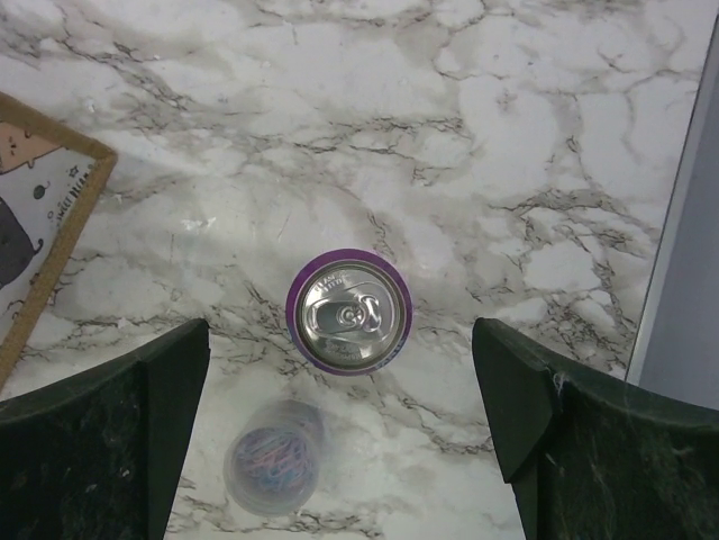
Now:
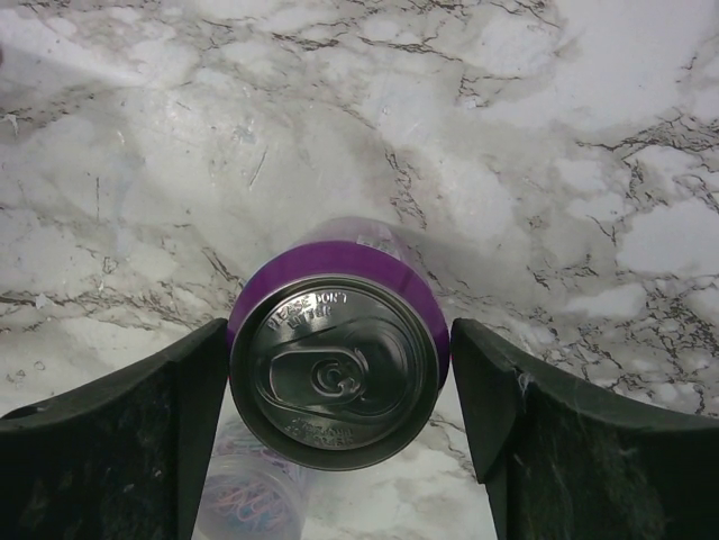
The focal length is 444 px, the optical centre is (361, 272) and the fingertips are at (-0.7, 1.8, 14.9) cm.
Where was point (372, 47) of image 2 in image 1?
[357, 151]
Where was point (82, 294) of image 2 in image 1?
[154, 316]
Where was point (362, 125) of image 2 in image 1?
[352, 198]
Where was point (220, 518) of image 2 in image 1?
[253, 478]
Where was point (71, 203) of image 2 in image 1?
[153, 252]
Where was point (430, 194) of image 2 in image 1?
[398, 241]
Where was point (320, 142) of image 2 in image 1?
[325, 209]
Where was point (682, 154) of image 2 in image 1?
[555, 212]
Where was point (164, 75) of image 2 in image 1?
[223, 169]
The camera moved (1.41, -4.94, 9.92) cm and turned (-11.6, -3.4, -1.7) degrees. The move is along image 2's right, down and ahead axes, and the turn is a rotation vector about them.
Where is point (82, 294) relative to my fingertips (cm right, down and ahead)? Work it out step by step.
Same point in image 1: (154, 316)
Lens distortion: small
Without the rotation = (154, 316) rotated by (11.6, 3.4, 1.7) degrees = (185, 220)
Disparity in x = 185 - 82 = 103 px
Pixels from centre = 185 - 361 = -176 px
Depth = (focal length × move right - pixels from centre × move ahead) / disparity = (444 × 1.41 - (-176) × 9.92) / 103 = (626.04 - (-1745.92)) / 103 = 2371.96 / 103 = 23.0 cm
Right of the camera ≈ -14.6 cm
Down from the camera ≈ 1.2 cm
From the fingertips = (right, down, depth) - fingertips = (-14.6, 1.2, 23.0) - (-0.7, 1.8, 14.9) = (-13.9, -0.6, 8.1) cm
Between the fingers? no
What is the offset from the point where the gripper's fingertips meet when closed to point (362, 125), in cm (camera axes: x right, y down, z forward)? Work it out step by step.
Same point in image 1: (352, 198)
Lens distortion: small
Without the rotation = (352, 198) rotated by (11.6, 3.4, 1.7) degrees = (382, 101)
Disparity in y = 101 - 125 = -24 px
Pixels from centre = 101 - 272 = -171 px
Depth = (focal length × move down - pixels from centre × move ahead) / disparity = (444 × (-4.94) - (-171) × 9.92) / (-24) = (-2193.36 - (-1696.32)) / (-24) = -497.04 / (-24) = 20.7 cm
Right of the camera = (x - centre x) × depth / focal length = (362 - 361) × 20.7 / 444 = 0.0 cm
Down from the camera = (y - centre y) × depth / focal length = (125 - 272) × 20.7 / 444 = -6.9 cm
From the fingertips = (right, down, depth) - fingertips = (0.0, -6.9, 20.7) - (-0.7, 1.8, 14.9) = (0.7, -8.7, 5.8) cm
Between the fingers? no
